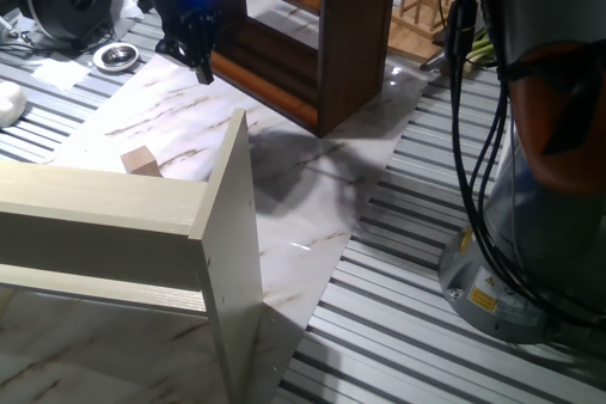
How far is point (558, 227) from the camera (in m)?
0.655
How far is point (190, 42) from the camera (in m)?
0.782
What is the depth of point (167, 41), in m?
0.758
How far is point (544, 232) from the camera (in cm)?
65.8
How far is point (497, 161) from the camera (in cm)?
72.3
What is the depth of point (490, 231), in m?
0.702
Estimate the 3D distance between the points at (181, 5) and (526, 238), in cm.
53.0
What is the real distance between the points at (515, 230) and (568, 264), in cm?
7.4
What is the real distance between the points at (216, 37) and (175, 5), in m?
0.107
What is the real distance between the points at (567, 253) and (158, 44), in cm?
59.0
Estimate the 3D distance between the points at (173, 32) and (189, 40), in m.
0.030
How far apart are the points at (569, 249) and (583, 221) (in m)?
0.036
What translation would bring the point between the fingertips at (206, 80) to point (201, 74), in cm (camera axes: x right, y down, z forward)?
-0.4, -0.5, -2.2
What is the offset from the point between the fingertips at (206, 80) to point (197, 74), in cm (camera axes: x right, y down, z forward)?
-1.0, -0.4, -2.4
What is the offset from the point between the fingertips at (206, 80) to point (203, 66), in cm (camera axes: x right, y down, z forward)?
0.0, -1.6, -2.9
